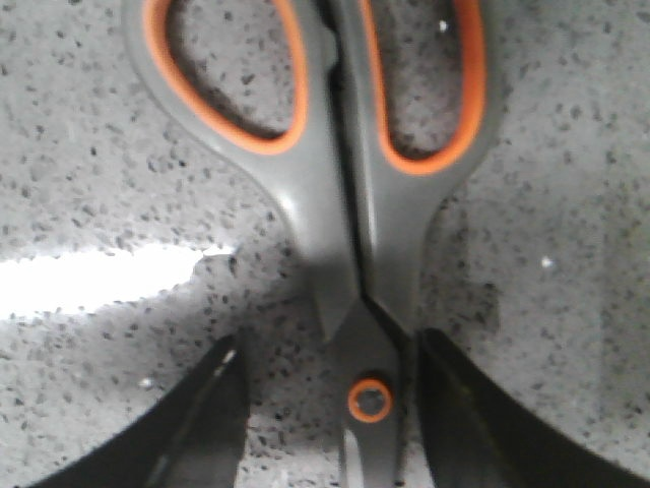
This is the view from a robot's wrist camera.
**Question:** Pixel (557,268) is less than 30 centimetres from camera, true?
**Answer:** Yes.

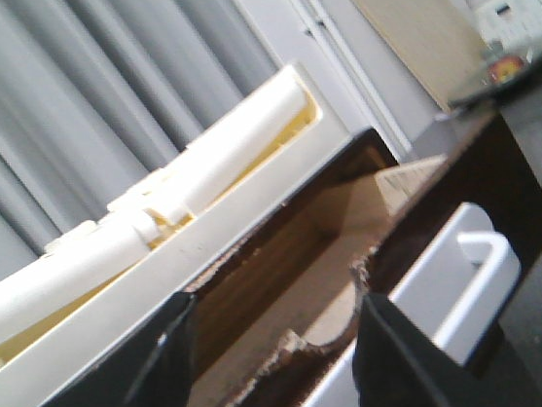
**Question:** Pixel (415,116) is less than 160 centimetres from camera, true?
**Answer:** Yes.

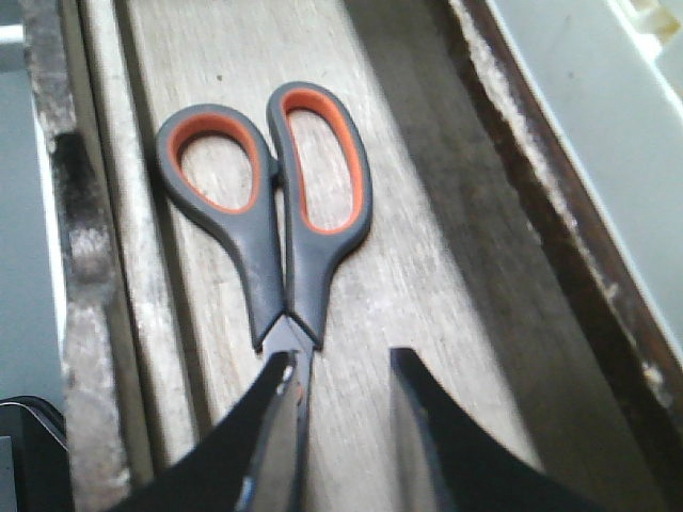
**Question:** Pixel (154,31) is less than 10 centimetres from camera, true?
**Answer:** No.

